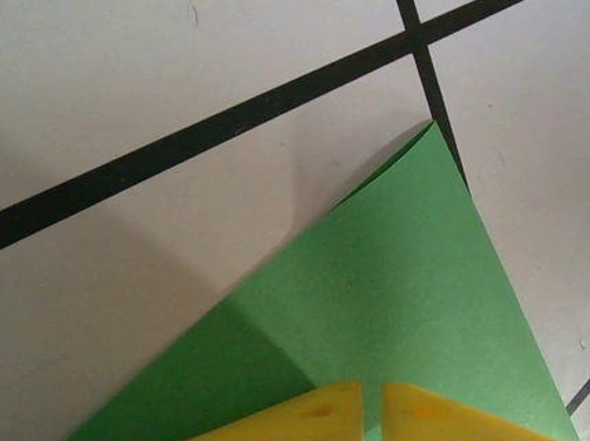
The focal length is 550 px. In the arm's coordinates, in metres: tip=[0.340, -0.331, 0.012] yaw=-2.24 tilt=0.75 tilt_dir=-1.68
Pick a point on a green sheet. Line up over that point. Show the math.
Green sheet: at (392, 290)
Spot straight below the gripper: (360, 403)
Gap right in the image ≈ 0.006 m
Gap up in the image ≈ 0.020 m
Image right, in the arm's axes = (cos(yaw), sin(yaw)) = (cos(-2.24), sin(-2.24)) = (-0.620, -0.784)
Image up, in the arm's axes = (-sin(yaw), cos(yaw)) = (0.784, -0.620)
Move = gap right × image right + gap up × image up = 0.006 × (-0.620, -0.784) + 0.020 × (0.784, -0.620) = (0.012, -0.017) m
Goal = tip + move = (0.340, -0.331) + (0.012, -0.017) = (0.352, -0.348) m
Length of the move = √(0.012² + (-0.017)²) = 0.021 m
Lined up to begin with (within 0.02 m)? 0.021 ≥ 0.02, so no
